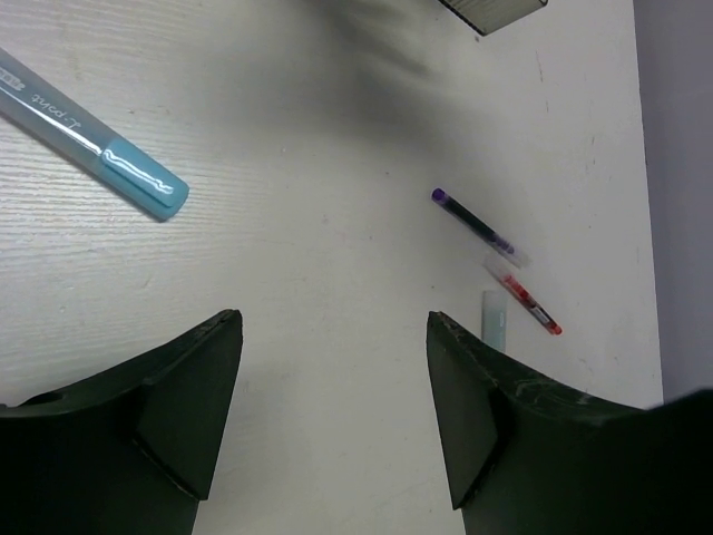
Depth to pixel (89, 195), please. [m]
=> 0.220 meters, roughly.
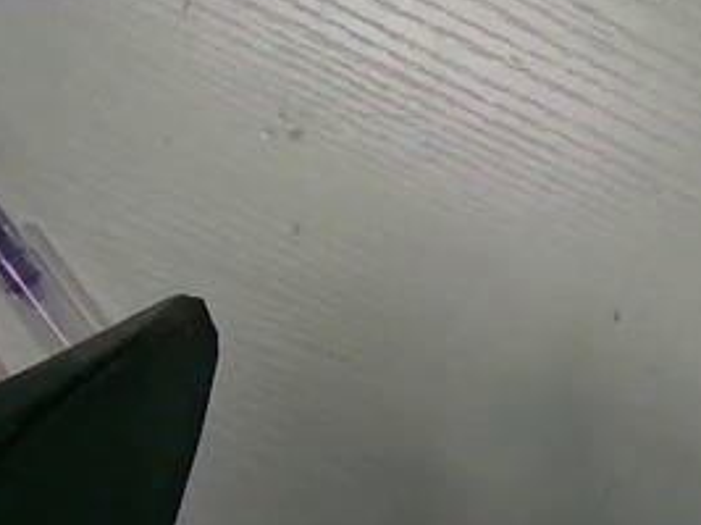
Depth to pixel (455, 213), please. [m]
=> 0.254 meters, roughly.
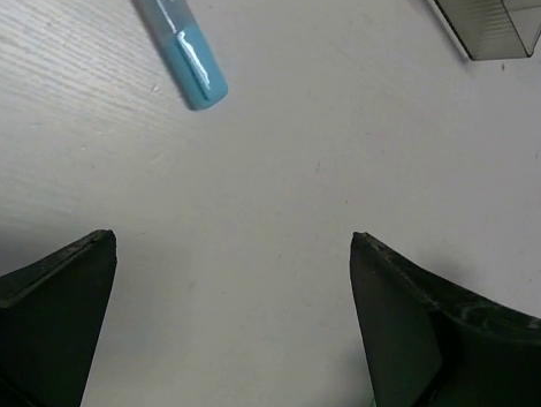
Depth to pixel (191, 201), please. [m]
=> 0.272 meters, roughly.
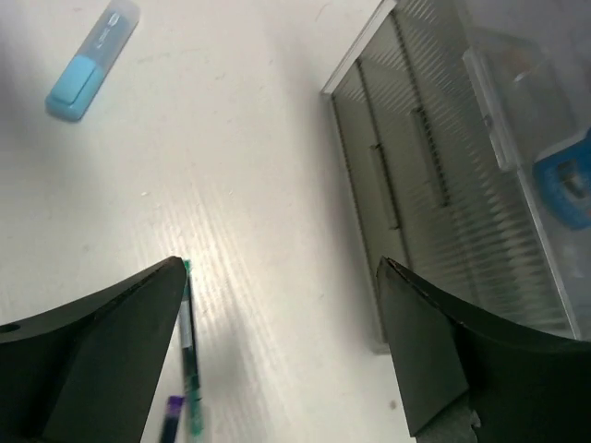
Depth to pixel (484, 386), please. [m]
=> 0.068 meters, roughly.
